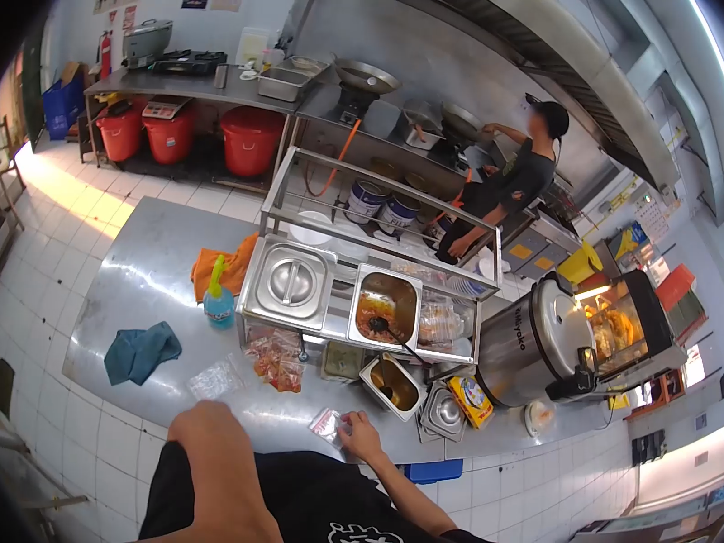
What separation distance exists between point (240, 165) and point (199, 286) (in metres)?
1.504

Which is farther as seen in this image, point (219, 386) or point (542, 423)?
point (542, 423)

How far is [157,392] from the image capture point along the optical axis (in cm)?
49.9

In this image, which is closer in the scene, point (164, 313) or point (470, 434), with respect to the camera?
point (164, 313)

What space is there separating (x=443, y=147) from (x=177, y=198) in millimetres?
2007

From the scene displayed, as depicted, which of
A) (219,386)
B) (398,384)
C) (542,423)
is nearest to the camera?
(219,386)

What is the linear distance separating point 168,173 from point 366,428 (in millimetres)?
2337

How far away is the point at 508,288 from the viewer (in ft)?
9.249

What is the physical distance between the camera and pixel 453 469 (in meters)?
0.959

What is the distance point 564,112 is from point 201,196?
236.8 cm

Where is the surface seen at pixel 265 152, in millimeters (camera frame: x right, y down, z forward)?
(-716, -867, 1812)

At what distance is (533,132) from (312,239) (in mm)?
1225

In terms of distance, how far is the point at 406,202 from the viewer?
2.144 metres

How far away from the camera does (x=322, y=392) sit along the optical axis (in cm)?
68.8

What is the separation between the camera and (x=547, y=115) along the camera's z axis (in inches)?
38.68

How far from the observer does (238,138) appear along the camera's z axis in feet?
5.549

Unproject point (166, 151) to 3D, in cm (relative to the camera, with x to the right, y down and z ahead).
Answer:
(-154.3, -93.8, 162.2)

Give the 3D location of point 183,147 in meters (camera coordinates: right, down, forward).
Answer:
(-1.466, -1.012, 1.747)

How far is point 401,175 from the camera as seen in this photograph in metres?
2.359

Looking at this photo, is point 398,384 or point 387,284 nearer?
point 387,284

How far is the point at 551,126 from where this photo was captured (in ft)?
3.236

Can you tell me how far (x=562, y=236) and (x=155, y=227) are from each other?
2.943m

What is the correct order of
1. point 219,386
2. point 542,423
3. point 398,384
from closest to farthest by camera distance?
point 219,386 < point 398,384 < point 542,423
